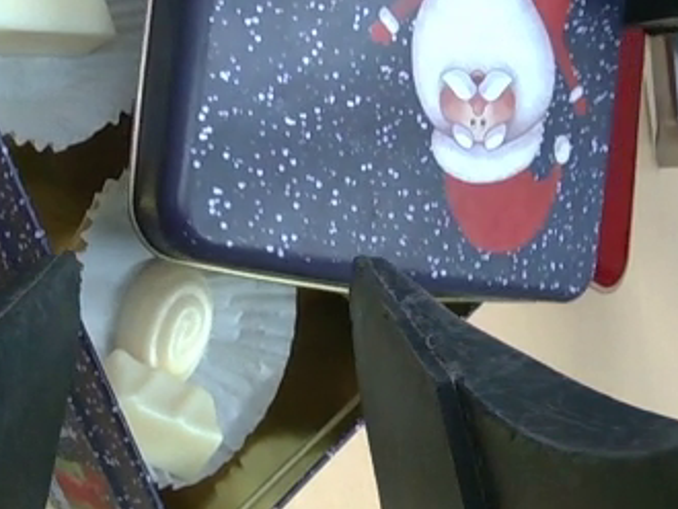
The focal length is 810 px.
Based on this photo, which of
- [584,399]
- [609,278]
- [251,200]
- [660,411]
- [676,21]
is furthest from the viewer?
[660,411]

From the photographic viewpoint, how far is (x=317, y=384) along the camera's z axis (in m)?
0.239

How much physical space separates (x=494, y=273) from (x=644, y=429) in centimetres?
17.1

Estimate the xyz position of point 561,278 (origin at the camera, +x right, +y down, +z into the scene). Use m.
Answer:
(0.070, 0.007, 0.268)

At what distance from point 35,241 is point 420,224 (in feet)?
0.348

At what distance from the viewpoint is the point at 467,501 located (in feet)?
0.267

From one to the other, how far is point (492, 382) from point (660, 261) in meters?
0.462

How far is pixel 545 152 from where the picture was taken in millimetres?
257

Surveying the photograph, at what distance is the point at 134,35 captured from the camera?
197mm

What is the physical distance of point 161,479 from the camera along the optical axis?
203mm

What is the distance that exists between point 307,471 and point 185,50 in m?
0.107

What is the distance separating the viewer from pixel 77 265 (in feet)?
0.483

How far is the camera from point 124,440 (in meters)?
0.167

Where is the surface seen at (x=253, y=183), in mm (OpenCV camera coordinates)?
(-19, -16, 181)

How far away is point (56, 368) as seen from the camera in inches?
5.17

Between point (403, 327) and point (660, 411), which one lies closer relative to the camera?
point (403, 327)

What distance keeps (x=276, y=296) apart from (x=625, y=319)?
11.78 inches

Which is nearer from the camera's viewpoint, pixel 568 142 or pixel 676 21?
pixel 568 142

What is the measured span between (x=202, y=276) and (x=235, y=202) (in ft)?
0.181

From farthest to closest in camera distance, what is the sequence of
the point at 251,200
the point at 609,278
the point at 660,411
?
the point at 660,411, the point at 609,278, the point at 251,200

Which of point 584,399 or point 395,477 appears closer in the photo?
point 584,399

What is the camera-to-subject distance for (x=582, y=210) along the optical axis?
0.274 metres

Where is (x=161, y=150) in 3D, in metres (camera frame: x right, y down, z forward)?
(-0.038, -0.022, 0.167)
